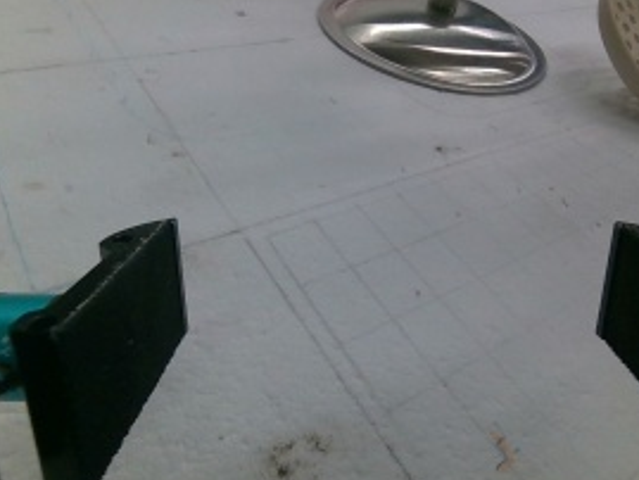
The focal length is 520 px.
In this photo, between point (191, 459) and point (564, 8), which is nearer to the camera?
point (191, 459)

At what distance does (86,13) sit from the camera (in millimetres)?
278

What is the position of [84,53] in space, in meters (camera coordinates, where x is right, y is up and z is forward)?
(-0.112, 0.089, 0.249)

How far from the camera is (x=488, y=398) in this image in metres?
0.150

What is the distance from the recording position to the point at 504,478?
133 mm

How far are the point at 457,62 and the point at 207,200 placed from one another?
0.180 m

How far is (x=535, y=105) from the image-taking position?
28.3 cm

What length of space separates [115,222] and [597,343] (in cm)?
16.7

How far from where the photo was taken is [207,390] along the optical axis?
0.139 m

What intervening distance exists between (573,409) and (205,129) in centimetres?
17.2

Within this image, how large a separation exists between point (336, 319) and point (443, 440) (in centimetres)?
4.6

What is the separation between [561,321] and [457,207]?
6.0cm

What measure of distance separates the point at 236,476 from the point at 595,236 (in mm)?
168

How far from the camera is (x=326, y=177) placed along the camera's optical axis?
210 mm

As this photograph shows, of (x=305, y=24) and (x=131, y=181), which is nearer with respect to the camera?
(x=131, y=181)

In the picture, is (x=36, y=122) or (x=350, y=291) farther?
(x=36, y=122)

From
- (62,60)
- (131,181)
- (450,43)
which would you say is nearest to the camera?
(131,181)

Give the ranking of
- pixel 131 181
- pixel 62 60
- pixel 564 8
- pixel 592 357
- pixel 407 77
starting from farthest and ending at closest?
pixel 564 8
pixel 407 77
pixel 62 60
pixel 131 181
pixel 592 357

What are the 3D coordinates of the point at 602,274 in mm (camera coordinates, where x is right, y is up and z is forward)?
(109, -13, 193)

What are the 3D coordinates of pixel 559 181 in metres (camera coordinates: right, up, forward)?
(0.111, 0.027, 0.233)

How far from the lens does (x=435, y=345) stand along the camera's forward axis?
0.525 ft

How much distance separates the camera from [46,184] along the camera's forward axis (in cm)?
18.4

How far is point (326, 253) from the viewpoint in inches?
7.11
